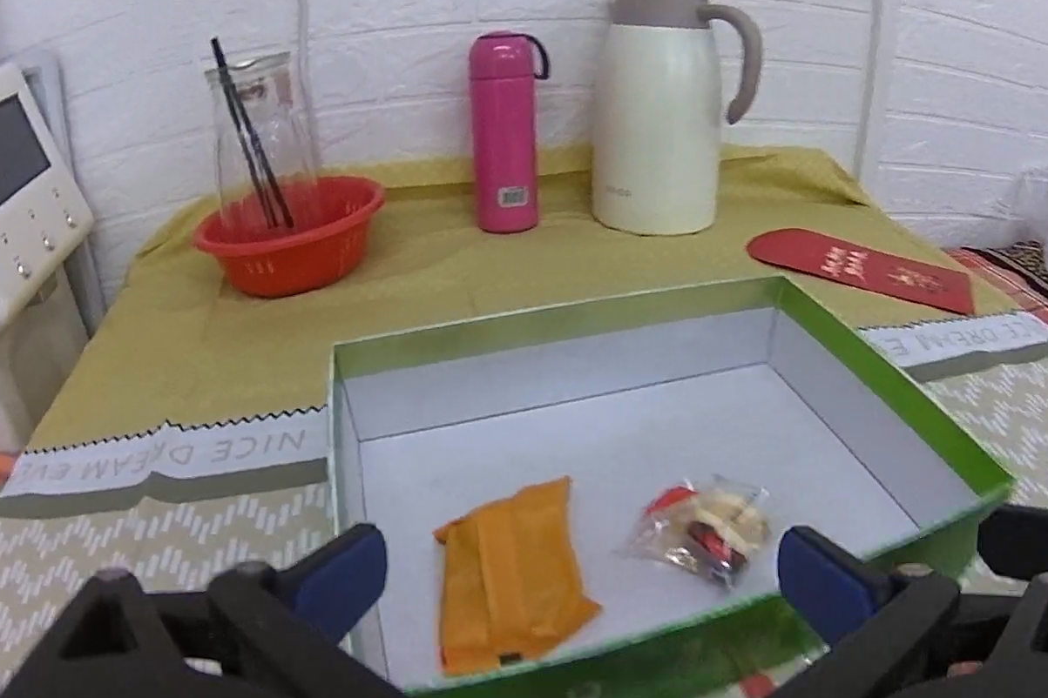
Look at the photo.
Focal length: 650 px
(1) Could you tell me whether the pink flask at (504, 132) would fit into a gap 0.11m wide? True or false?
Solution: true
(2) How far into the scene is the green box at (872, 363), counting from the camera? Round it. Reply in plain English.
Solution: Relative to the camera, the green box at (872, 363) sits at a depth of 0.33m.
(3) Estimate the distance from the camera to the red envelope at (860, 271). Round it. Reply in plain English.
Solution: The range from the camera to the red envelope at (860, 271) is 0.57m.
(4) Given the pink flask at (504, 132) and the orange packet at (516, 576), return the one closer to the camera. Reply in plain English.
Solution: Comparing the pink flask at (504, 132) and the orange packet at (516, 576), the smaller distance from the camera belongs to the orange packet.
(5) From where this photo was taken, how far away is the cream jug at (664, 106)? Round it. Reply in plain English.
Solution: Measured from the camera, the cream jug at (664, 106) is 0.57m away.
